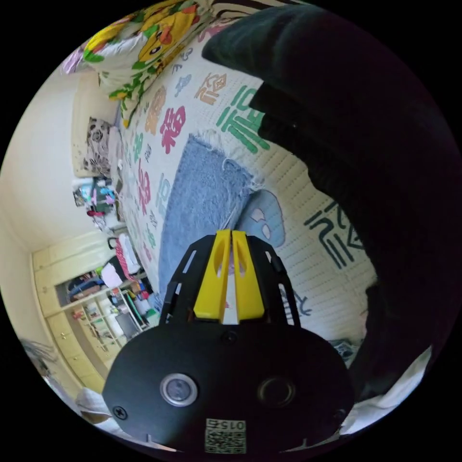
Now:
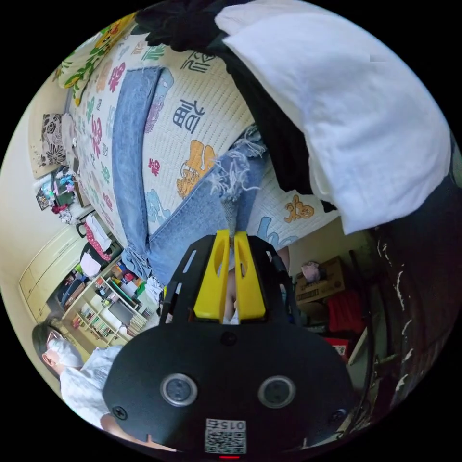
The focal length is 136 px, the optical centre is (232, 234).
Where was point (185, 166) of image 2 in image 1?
hidden
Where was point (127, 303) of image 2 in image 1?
[135, 319]
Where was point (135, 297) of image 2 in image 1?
[145, 316]
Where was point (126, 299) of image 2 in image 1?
[135, 315]
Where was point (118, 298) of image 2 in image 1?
[128, 312]
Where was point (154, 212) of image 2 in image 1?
hidden
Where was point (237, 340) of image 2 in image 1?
on the gripper
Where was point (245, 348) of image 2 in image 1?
on the gripper
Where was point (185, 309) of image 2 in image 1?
on the gripper
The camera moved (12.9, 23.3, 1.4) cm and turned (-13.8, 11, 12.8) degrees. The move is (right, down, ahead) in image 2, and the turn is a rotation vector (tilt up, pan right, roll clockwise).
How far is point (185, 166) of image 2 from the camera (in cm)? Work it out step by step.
In image 1: hidden, so can't triangulate
Depth ≈ 23.1 cm
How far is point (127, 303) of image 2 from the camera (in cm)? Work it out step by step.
In image 1: (135, 319)
Lens distortion: too large to triangulate
Depth ≈ 155.5 cm
